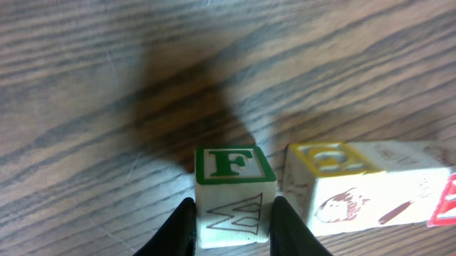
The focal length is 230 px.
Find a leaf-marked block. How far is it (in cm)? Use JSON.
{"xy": [236, 187], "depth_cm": 8.1}
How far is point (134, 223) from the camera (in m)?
0.12
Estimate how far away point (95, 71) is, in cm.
8.7
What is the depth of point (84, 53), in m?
0.08
